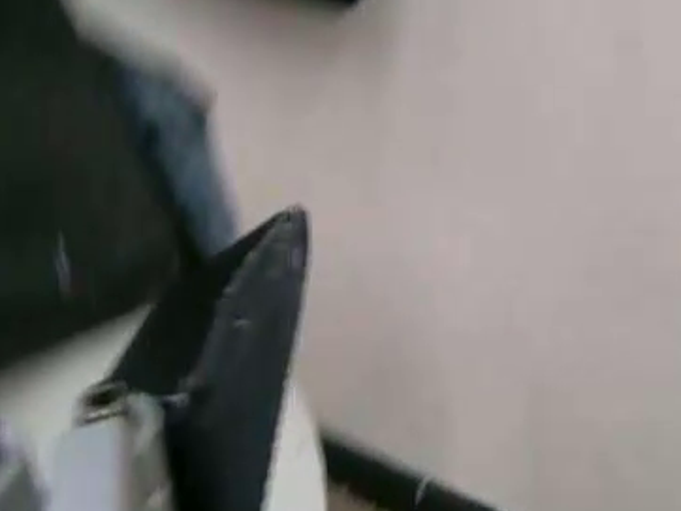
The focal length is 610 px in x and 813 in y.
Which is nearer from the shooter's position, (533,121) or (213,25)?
(533,121)

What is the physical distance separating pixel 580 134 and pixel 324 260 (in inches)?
9.33

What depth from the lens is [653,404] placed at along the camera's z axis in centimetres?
43.8

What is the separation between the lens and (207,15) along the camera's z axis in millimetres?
474

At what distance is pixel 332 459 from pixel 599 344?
308 millimetres

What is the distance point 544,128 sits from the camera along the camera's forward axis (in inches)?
15.17

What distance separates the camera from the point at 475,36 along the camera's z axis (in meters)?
0.38

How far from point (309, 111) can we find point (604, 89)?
0.22 m

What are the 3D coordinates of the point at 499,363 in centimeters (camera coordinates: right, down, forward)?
(13.2, 6.7, 49.2)

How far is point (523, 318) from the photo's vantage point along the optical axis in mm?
459

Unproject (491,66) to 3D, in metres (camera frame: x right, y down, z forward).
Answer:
(0.099, -0.092, 0.385)

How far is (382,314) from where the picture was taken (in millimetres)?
528

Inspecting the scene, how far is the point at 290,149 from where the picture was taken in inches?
19.47

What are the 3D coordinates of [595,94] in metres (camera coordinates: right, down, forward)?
(0.158, -0.075, 0.359)

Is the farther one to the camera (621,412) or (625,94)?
(621,412)

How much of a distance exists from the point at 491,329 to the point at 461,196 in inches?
3.70

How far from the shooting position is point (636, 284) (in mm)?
402

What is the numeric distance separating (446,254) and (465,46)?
5.09 inches

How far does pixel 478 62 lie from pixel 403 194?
0.10m

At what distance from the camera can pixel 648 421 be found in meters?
0.45

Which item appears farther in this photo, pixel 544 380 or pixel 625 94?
pixel 544 380
